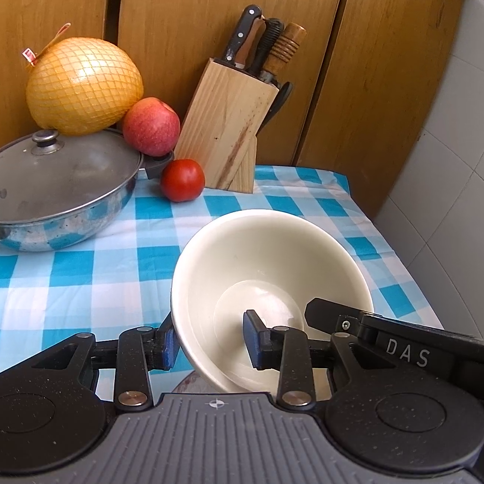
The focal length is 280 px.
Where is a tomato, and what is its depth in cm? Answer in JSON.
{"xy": [182, 180], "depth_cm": 39.8}
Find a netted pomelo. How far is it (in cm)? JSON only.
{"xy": [83, 86], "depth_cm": 25.9}
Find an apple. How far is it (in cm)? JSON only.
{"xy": [150, 125], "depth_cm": 32.5}
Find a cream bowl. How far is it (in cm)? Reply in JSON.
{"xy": [269, 268], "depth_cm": 17.6}
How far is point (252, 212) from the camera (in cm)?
15.9
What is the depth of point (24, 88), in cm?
33.1
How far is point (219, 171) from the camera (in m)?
0.45
